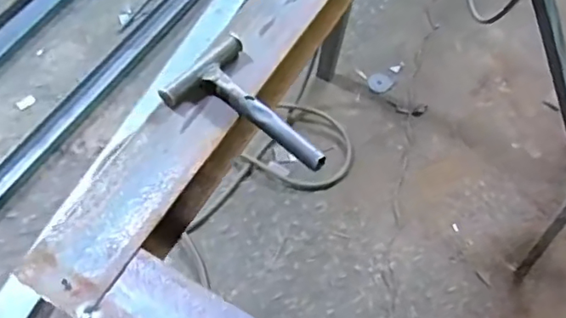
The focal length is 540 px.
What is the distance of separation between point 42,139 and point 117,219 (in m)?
1.07

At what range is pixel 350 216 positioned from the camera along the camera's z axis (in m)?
1.49

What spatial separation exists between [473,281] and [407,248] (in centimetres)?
18.8

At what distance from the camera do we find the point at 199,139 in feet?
2.29

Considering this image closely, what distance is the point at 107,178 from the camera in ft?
2.19

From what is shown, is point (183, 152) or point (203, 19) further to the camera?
point (203, 19)

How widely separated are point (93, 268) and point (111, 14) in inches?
56.93

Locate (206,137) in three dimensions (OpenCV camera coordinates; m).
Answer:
(-0.100, -0.028, 0.696)

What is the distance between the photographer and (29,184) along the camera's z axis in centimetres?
151.4

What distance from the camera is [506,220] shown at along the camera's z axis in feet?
4.93

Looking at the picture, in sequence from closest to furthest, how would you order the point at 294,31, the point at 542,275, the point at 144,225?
the point at 144,225
the point at 294,31
the point at 542,275

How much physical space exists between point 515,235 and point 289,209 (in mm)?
626

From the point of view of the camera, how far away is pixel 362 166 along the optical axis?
5.178ft

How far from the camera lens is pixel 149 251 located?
631mm

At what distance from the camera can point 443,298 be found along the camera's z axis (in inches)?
55.14

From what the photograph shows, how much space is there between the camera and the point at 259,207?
151.8 centimetres

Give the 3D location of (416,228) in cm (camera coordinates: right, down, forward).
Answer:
(36.1, 18.7, 144.8)

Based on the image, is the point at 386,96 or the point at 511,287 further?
the point at 386,96

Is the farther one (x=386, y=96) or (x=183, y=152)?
(x=386, y=96)

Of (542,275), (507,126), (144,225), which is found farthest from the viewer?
(507,126)

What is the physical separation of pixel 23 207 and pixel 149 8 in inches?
31.88

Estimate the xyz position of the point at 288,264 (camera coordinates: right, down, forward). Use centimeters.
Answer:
(1.5, 27.9, 142.8)

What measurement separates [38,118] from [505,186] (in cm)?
138.5
